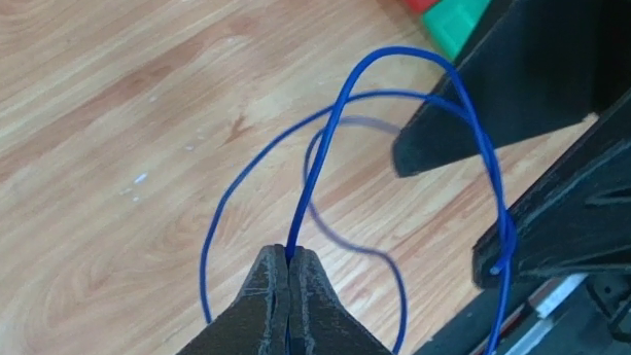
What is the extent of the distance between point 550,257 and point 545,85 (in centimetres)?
8.0

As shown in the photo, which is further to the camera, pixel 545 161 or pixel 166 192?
pixel 545 161

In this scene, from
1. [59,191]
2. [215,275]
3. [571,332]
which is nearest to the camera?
[59,191]

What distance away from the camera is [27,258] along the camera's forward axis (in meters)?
0.40

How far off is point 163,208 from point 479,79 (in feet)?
0.87

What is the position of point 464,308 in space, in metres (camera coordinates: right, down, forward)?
(0.112, 0.098, 0.506)

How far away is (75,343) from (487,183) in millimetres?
319

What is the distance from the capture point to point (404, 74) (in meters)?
0.51

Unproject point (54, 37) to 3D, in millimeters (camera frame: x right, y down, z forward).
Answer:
(-169, -90, 426)

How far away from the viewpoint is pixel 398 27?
516mm

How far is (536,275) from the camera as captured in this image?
0.18m

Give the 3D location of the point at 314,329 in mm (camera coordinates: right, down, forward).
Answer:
(0, 22, 96)

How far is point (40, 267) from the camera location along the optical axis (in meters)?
0.41

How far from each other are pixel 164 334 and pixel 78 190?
0.350 feet

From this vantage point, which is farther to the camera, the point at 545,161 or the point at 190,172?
the point at 545,161

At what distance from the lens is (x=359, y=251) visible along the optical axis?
1.571ft

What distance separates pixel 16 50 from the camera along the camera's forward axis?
417 millimetres

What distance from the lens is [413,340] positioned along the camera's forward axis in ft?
1.59

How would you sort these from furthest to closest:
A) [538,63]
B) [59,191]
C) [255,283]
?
[59,191]
[538,63]
[255,283]

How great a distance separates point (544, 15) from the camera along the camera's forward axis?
0.22 meters

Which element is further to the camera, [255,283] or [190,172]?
[190,172]

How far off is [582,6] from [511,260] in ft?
0.33

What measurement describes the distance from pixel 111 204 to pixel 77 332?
0.08 m
